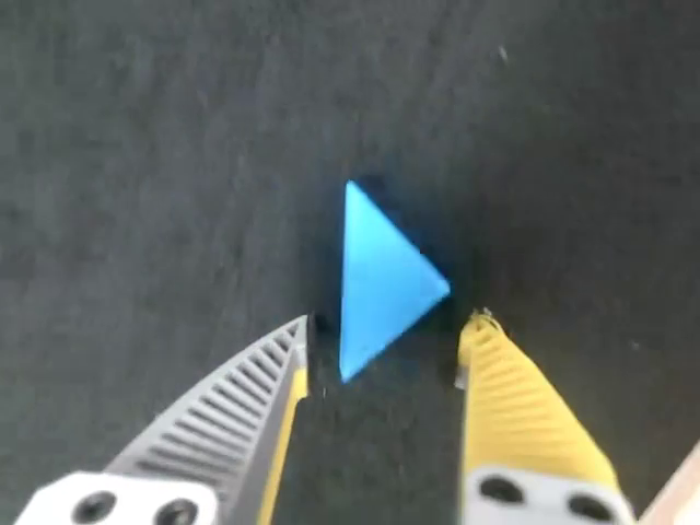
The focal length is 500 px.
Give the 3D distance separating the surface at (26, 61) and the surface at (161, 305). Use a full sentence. The vector from the surface at (26, 61) to the surface at (161, 305) has a length of 6 cm.
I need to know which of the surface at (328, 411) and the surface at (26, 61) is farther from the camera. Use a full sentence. Of the surface at (328, 411) and the surface at (26, 61), the one sitting further away is the surface at (328, 411).
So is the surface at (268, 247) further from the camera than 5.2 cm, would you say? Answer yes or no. Yes.
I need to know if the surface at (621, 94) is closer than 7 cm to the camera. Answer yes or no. No.
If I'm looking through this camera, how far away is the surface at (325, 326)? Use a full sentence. The depth of the surface at (325, 326) is 12 cm.
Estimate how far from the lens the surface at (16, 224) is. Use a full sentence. From the viewpoint of this photo, the surface at (16, 224) is 11 cm away.
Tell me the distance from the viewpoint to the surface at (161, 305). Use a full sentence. From the lens, the surface at (161, 305) is about 12 cm away.
